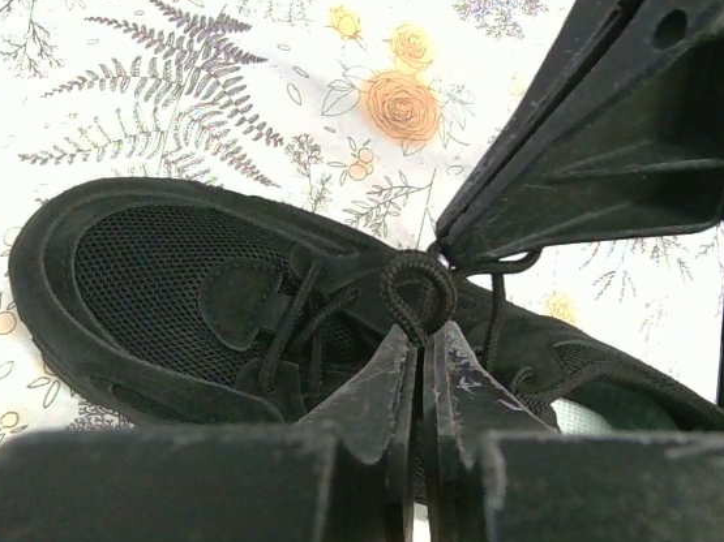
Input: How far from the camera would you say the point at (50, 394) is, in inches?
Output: 8.9
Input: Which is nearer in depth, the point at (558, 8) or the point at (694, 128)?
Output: point at (694, 128)
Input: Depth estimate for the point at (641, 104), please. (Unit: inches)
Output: 5.1
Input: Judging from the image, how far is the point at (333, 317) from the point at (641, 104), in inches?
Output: 4.3
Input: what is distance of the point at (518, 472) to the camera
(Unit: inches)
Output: 1.2
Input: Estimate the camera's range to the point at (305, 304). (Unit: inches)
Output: 7.2
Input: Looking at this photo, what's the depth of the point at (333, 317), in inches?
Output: 7.3
